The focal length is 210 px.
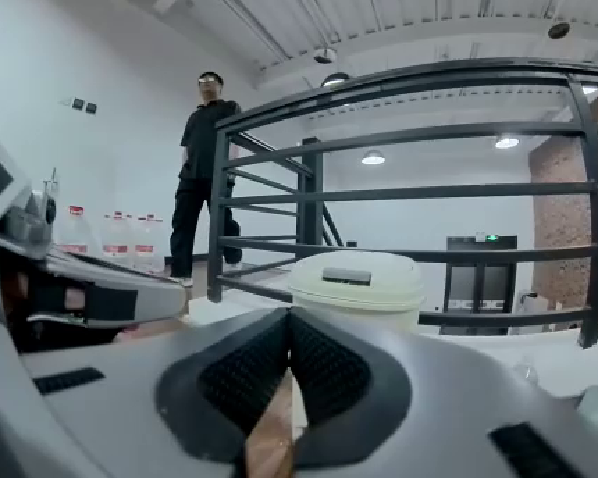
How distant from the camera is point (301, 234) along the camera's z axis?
5.693 feet

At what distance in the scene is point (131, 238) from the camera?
1.602m

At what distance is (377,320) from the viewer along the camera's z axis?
0.897ft

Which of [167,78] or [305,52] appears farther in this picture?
[305,52]

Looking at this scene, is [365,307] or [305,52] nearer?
[365,307]

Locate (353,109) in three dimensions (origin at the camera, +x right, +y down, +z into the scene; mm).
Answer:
(1320, -2966, 4227)

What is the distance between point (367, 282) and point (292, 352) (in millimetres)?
189

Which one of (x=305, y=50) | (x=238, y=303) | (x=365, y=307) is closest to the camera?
(x=365, y=307)

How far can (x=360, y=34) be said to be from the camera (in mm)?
2109

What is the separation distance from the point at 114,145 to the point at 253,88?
8.502ft

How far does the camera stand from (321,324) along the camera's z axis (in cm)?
9.4

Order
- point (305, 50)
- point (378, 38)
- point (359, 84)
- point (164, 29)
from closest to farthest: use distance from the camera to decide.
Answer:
1. point (359, 84)
2. point (164, 29)
3. point (378, 38)
4. point (305, 50)

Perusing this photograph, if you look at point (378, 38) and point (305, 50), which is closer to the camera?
point (378, 38)

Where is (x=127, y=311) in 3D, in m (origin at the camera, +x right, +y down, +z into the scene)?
(-0.102, 0.048, 0.103)

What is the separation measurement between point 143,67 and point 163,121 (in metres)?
0.681

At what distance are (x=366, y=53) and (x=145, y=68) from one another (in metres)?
2.816

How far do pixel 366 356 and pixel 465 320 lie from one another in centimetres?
63.6

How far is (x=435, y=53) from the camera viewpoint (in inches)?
81.57

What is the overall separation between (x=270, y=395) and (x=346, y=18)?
3.519 metres

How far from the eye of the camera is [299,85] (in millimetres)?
3377

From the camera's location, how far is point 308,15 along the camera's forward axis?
1900 millimetres

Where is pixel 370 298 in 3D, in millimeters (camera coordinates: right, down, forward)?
(94, 79, 270)

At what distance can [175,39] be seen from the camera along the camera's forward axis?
1683 mm
